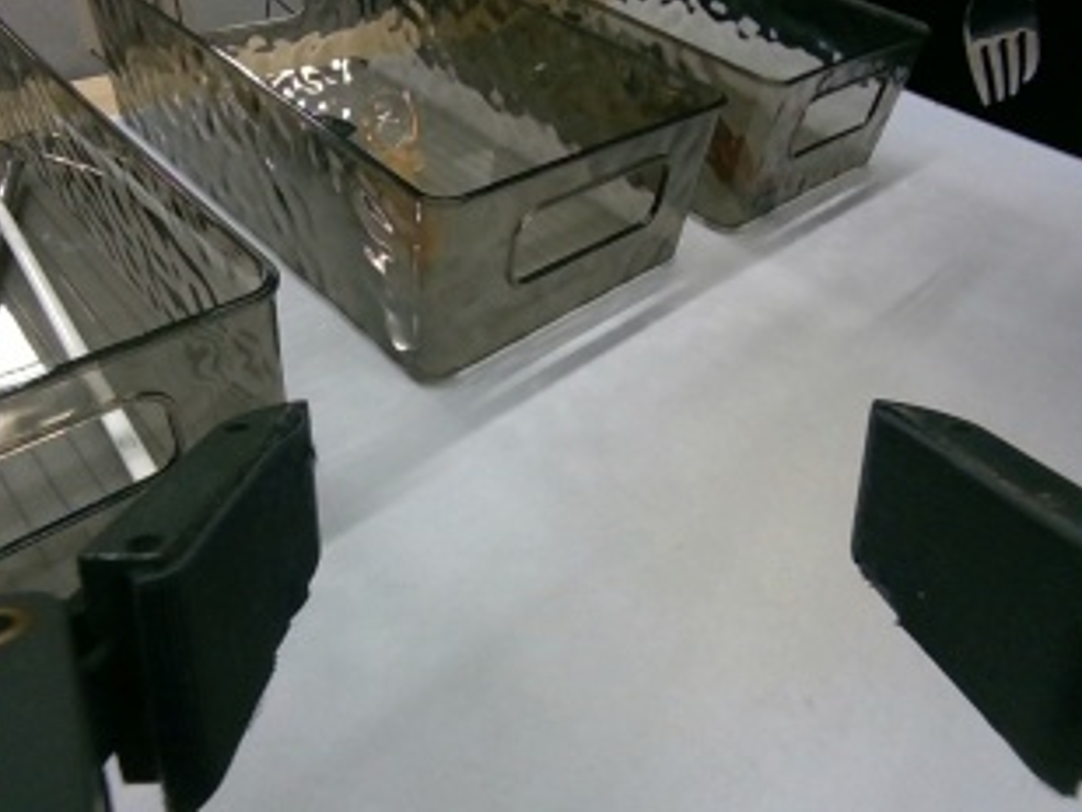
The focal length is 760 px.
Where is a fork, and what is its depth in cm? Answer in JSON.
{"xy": [999, 29], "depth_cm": 33.7}
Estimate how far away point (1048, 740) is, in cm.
7.1
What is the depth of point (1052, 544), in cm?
6.9
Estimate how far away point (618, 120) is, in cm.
34.6
